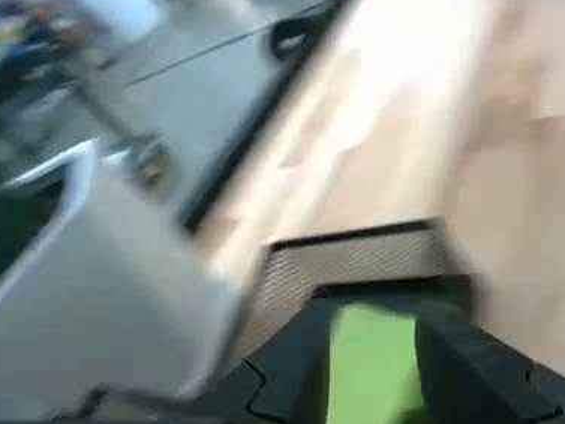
The distance from the camera to the spot at column 164, row 225 is 306 millimeters.
The depth of the spot at column 502, row 200 is 258 millimeters.
The 3D distance between the spot at column 411, row 319 and the spot at column 418, row 188 comes to 102 millimeters.
In camera coordinates, the spot at column 204, row 223 has a depth of 451 millimeters.
From the look of it, the spot at column 325, row 283 is 283 millimeters from the camera.
From the camera's viewpoint, the closer of the spot at column 411, row 319 and the spot at column 418, row 188 is the spot at column 411, row 319.
From where the picture was taken, the spot at column 236, row 152 is about 488 millimeters away.
